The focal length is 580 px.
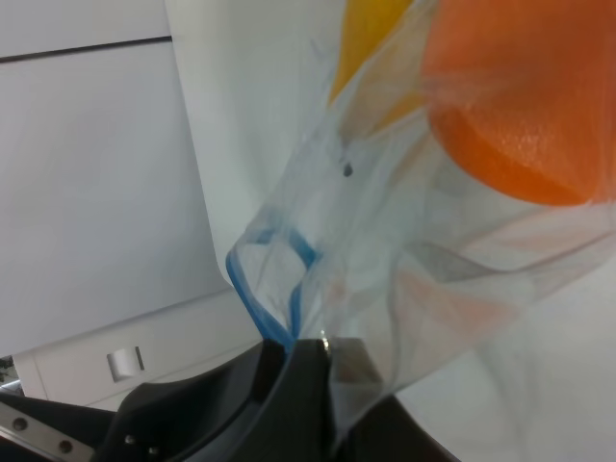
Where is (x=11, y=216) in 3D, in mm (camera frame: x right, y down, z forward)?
(-388, -21, 769)

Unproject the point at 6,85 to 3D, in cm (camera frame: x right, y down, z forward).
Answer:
(-36.8, -17.8, 71.8)

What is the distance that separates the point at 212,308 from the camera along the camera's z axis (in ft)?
4.616

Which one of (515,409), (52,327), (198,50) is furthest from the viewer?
(52,327)

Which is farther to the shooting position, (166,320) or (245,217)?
(166,320)

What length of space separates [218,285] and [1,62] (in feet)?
1.411

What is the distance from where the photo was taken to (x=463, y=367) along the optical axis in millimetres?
384

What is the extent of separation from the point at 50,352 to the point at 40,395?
9.9 centimetres

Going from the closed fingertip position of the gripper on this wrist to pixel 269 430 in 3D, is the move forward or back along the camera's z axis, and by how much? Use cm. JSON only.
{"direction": "back", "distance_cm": 3.7}

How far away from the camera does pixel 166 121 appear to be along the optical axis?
814mm

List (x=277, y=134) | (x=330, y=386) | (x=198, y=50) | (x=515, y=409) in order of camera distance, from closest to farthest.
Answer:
(x=330, y=386) → (x=515, y=409) → (x=277, y=134) → (x=198, y=50)

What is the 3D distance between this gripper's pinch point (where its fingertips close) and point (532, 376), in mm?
250

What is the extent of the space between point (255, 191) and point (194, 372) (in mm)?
926

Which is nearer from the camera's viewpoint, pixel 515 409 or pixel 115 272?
pixel 515 409

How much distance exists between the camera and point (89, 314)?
859 mm

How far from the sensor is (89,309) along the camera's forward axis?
0.856m

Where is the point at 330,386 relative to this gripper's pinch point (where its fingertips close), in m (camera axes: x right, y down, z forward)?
(0.001, -0.004, -0.022)

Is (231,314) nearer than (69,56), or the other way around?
(69,56)

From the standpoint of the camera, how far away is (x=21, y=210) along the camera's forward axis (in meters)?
0.773

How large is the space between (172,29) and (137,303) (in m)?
0.398

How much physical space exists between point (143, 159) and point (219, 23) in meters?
0.284

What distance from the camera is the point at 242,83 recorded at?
0.587 meters

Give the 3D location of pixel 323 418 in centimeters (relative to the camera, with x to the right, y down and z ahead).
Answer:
(0.2, 2.9, 9.3)

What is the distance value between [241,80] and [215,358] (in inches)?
39.43

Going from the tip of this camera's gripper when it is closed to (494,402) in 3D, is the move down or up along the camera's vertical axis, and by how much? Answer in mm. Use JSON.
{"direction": "down", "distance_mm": 76}

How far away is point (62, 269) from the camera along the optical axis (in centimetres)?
82.1

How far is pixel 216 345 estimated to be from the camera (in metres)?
1.447
